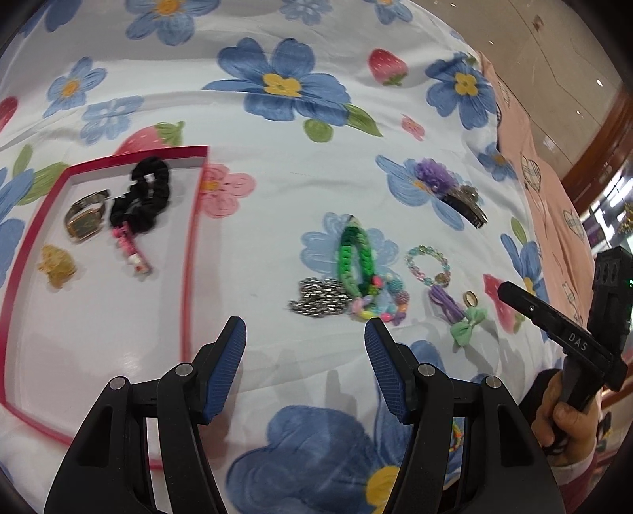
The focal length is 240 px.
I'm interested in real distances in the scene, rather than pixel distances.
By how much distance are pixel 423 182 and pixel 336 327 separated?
12.11 inches

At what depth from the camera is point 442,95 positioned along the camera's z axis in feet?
1.556

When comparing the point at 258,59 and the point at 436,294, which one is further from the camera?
the point at 258,59

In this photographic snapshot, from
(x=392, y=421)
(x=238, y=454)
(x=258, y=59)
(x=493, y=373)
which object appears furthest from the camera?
(x=258, y=59)

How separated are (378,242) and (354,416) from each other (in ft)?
0.584

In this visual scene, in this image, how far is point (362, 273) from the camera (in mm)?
229

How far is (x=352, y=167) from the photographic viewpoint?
311 millimetres

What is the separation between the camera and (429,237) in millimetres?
284

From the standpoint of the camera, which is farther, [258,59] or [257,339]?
[258,59]

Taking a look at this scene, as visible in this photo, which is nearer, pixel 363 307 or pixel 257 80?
pixel 363 307

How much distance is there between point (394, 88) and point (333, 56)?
180mm

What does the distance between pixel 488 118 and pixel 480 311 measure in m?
0.620

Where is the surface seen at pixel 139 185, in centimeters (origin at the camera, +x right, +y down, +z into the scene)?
(-16.9, -7.6, 19.9)

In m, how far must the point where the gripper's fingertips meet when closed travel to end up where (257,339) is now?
0.057

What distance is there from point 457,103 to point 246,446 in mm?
806

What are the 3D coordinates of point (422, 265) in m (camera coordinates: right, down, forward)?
(0.135, 0.006, 0.257)

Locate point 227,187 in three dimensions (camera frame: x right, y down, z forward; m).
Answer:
(-0.082, -0.077, 0.241)

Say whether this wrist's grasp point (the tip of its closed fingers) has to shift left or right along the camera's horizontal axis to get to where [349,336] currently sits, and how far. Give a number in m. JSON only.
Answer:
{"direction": "right", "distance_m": 0.036}

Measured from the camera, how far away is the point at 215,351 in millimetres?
86

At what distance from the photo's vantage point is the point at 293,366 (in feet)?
0.538

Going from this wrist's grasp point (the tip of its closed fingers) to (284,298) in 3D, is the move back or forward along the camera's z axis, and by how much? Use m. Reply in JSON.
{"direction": "forward", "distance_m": 0.064}

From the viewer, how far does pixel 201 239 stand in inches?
7.95

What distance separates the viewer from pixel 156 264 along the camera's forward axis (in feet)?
0.586

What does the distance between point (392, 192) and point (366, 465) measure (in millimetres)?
304

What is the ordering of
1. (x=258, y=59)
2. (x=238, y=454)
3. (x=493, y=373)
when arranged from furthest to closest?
(x=258, y=59) > (x=493, y=373) > (x=238, y=454)

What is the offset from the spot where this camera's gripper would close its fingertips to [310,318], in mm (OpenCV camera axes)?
(5, 12, 61)

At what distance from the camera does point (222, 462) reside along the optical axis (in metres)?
0.111
